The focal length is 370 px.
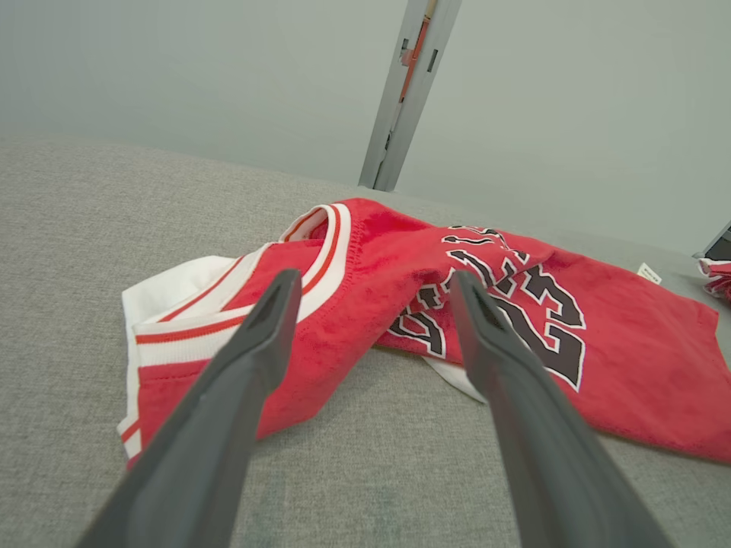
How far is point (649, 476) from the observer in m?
0.21

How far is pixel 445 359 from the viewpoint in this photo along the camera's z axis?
216mm

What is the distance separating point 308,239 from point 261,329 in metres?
0.14

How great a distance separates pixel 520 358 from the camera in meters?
0.07

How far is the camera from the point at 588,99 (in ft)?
2.22

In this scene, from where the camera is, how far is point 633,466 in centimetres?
20.9

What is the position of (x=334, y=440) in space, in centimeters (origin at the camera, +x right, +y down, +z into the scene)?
(-1.4, 7.9, 17.6)

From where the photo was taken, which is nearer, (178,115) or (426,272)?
(426,272)

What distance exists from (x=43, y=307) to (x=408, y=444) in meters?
0.20

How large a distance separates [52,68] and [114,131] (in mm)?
115

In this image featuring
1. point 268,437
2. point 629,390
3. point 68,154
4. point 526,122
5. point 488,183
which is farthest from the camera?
point 488,183

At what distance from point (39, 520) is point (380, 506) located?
128 millimetres

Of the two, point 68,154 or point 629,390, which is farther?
point 68,154

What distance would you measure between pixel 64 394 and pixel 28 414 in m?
0.01

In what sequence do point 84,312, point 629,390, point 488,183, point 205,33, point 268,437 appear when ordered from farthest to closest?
point 488,183, point 205,33, point 629,390, point 84,312, point 268,437

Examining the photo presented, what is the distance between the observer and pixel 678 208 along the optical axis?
0.89m

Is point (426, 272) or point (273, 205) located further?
point (273, 205)

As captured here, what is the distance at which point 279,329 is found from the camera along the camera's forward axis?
0.269 ft

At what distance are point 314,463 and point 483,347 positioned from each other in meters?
0.12

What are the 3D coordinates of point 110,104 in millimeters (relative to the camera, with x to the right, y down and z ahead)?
(-405, -270, 564)

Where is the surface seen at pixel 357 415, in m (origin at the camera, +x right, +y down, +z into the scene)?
(-0.004, 0.071, 0.188)

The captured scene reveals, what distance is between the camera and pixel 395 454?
179 millimetres

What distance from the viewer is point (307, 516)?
152mm
